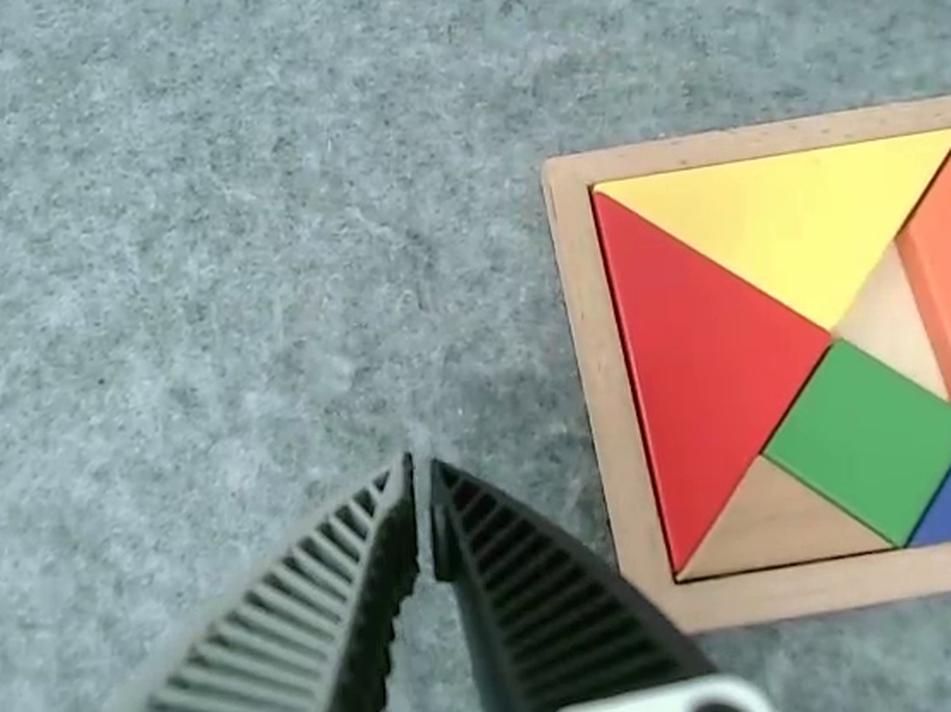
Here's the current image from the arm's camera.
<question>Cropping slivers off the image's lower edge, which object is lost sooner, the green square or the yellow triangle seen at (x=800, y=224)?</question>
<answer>the green square</answer>
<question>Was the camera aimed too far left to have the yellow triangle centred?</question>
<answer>yes</answer>
